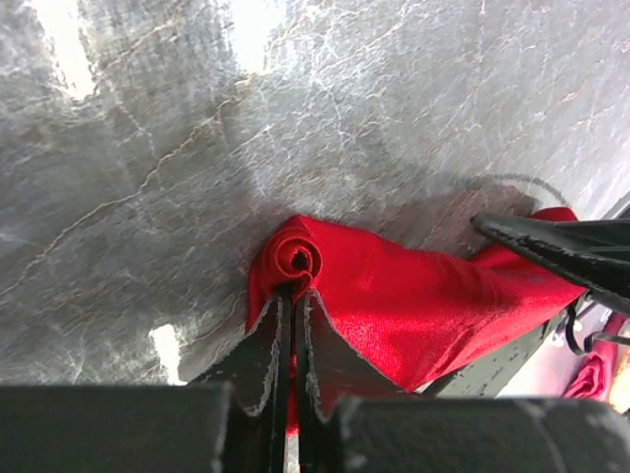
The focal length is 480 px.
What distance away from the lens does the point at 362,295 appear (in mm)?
171

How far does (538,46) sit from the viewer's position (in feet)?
0.674

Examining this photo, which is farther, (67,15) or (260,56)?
(260,56)

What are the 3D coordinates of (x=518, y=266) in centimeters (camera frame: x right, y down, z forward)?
(10.2, 1.5, 24.4)

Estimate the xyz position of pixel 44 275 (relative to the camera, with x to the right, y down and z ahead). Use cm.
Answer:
(-5.5, 0.8, 9.6)

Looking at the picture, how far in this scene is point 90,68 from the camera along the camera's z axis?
0.085m

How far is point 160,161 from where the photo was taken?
10.4 cm

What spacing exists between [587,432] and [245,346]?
7.3 cm

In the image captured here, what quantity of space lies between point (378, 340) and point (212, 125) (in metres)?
0.107

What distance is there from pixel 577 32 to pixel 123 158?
0.223 metres

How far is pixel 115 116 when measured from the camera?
9.2 centimetres

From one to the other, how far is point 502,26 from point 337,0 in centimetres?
8.9

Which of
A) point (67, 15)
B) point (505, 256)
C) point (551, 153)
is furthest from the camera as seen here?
point (551, 153)

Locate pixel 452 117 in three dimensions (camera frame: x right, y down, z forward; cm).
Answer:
(5.1, -4.4, 18.1)

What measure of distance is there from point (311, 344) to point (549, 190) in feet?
0.846

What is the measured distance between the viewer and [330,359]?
3.55 inches

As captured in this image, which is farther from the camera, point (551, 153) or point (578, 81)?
point (551, 153)

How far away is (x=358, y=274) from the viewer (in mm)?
167

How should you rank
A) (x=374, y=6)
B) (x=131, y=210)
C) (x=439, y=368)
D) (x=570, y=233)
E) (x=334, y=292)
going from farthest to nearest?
(x=439, y=368), (x=570, y=233), (x=334, y=292), (x=374, y=6), (x=131, y=210)

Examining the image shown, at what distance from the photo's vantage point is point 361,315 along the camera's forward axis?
0.171 metres

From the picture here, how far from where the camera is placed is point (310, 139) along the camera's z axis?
13.4 centimetres

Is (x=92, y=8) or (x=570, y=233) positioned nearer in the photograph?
(x=92, y=8)

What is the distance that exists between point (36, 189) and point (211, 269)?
5.1 cm
